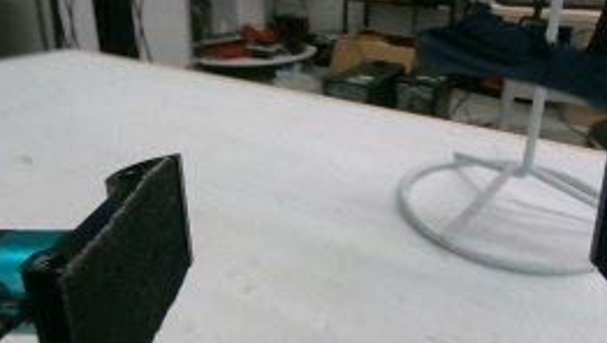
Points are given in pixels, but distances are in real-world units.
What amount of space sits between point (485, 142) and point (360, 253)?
7.94 inches

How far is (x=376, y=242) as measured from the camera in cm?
27.4

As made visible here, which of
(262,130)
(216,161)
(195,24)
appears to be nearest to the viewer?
(216,161)

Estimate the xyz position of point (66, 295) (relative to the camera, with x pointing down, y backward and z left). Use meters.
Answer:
(0.015, -0.062, 0.028)

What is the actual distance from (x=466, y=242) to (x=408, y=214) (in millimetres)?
38

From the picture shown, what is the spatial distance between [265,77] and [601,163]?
273.7cm

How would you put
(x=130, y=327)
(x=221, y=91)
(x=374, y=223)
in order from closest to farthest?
1. (x=130, y=327)
2. (x=374, y=223)
3. (x=221, y=91)

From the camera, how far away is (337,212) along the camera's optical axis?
0.304 metres

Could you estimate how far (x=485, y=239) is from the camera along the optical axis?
10.80 inches

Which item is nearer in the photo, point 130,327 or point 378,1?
point 130,327

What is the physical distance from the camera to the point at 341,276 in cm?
24.6

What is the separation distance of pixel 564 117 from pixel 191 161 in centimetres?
231.3

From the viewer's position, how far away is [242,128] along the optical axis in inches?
17.00

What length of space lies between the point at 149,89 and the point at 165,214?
475 millimetres

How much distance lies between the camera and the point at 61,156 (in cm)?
37.3

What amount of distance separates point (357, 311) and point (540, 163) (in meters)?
0.230

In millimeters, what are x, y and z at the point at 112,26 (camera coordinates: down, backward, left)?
(-405, -1434, 531)

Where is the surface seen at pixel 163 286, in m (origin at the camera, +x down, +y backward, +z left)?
(0.020, -0.089, 0.024)

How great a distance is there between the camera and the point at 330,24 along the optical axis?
3.397m

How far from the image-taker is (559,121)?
2.283 meters

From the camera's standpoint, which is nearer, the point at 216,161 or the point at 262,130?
the point at 216,161

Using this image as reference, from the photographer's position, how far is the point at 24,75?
0.580 meters

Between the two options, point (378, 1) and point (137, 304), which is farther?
point (378, 1)
